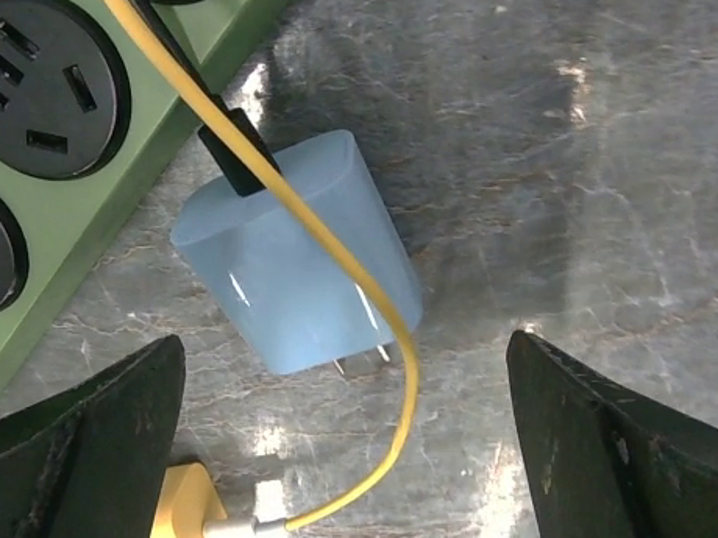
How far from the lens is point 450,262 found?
158 millimetres

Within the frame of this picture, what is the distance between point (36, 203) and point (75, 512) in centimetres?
7.0

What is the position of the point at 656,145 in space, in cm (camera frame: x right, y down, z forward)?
(6.9, -2.8, 14.2)

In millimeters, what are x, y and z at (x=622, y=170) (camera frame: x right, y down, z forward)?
(62, -23, 145)

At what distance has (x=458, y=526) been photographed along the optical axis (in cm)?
19.1

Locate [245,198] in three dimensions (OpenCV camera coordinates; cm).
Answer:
(-2.3, -1.5, 12.7)

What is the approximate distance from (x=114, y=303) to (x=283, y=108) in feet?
0.245

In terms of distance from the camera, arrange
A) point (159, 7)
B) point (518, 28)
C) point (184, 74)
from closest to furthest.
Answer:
point (184, 74) < point (159, 7) < point (518, 28)

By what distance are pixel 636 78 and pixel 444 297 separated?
0.223ft

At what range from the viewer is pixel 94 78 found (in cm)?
11.7

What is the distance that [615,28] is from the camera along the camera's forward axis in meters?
0.133

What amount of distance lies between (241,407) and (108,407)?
0.266 ft

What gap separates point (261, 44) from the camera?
0.141m

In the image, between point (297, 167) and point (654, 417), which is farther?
point (297, 167)

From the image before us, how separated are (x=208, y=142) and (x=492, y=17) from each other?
0.068 meters

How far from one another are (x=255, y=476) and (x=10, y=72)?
5.21 inches

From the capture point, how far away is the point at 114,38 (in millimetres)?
116

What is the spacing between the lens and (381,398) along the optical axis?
0.176m

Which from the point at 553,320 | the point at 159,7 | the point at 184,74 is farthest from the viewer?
the point at 553,320

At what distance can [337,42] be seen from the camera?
0.458 ft

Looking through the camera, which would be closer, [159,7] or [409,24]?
[159,7]

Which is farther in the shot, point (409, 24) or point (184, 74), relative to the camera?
point (409, 24)

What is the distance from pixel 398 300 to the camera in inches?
5.20
